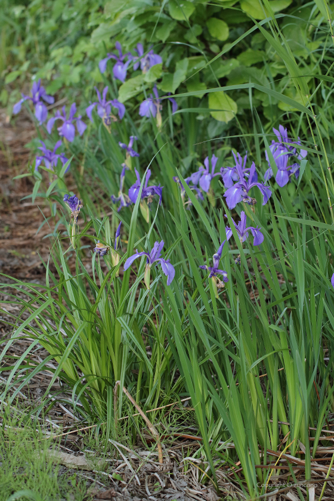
To grasp the purple iris flower located at <152, 260>, the gripper must open about 7.9 cm.
Of the broad green leaf located at <175, 77> and the brown twig located at <144, 417>, the one sitting further away is the broad green leaf.
